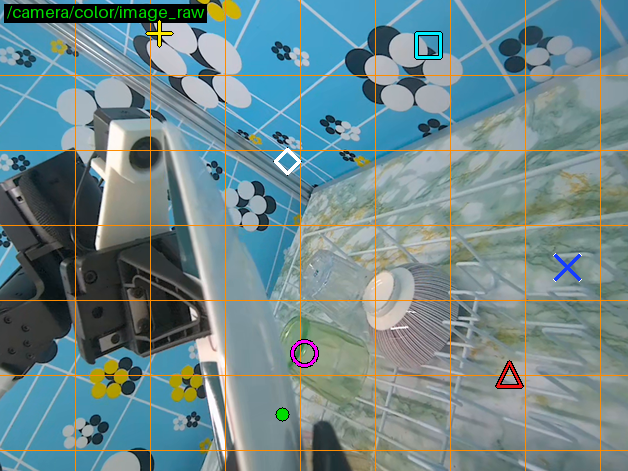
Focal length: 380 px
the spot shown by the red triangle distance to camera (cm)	35.3
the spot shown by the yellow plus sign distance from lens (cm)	69.4
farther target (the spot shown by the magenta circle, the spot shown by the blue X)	spot shown by the magenta circle
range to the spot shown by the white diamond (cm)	94.8
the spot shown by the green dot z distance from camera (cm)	7.7
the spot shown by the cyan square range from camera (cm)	53.2
